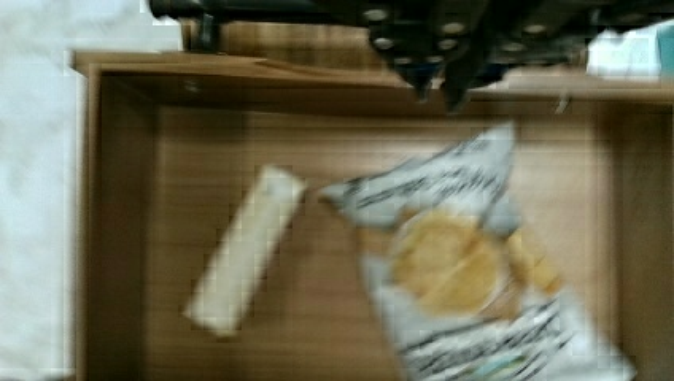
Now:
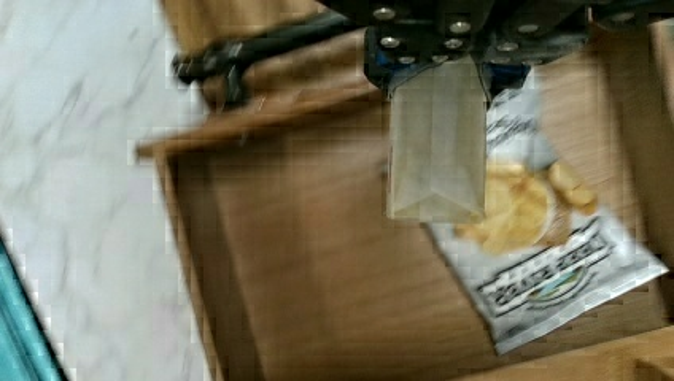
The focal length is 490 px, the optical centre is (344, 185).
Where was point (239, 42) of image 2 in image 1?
out of view
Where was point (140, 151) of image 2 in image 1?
[76, 58]
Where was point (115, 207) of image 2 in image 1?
[61, 124]
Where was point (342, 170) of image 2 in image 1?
[300, 166]
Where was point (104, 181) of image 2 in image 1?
[61, 95]
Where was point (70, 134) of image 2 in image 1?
[49, 36]
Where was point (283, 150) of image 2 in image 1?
[247, 123]
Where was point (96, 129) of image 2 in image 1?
[75, 40]
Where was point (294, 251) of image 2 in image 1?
[218, 235]
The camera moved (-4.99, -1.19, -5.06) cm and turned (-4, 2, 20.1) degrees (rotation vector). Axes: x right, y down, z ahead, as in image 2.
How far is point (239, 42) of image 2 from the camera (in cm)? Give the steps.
In image 1: out of view, so can't triangulate
Estimated depth ~ 36.7 cm
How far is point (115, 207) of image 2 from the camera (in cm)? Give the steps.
In image 1: (61, 124)
Lens distortion: small
With the camera's turn undone = (61, 124) rotated by (4, -2, -20.1) degrees = (27, 195)
Disparity in x = 27 - 115 = -88 px
Pixels from centre = 27 - 344 = -317 px
Depth = (focal length * move right - pixels from centre * move ahead) / disparity = (490 * (-4.99) - (-317) * (-5.06)) / (-88) = (-2445.1 - 1604.02) / (-88) = -4049.12 / (-88) = 46.0 cm
